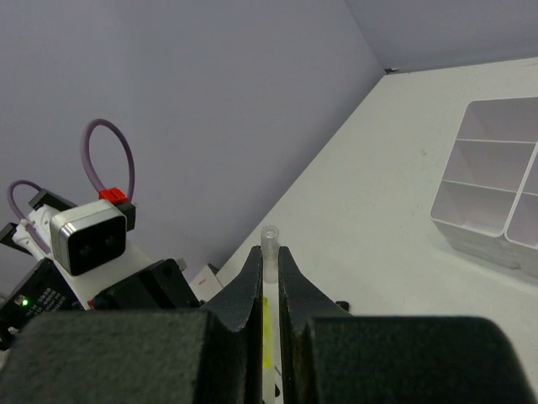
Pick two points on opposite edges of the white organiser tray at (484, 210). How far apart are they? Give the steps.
Physical size ≈ 19.6 cm
Edges: (484, 101), (484, 258)
Size in the image = 258 − 101 = 157 px
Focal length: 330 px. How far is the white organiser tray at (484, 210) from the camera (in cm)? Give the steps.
Depth = focal length × physical size / size in the image = 330 × 19.6 / 157 = 41.2 cm
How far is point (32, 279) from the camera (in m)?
0.305
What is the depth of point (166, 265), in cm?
24.3
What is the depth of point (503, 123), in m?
0.404
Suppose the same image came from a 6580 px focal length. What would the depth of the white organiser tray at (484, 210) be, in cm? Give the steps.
Depth = focal length × physical size / size in the image = 6580 × 19.6 / 157 = 821.5 cm
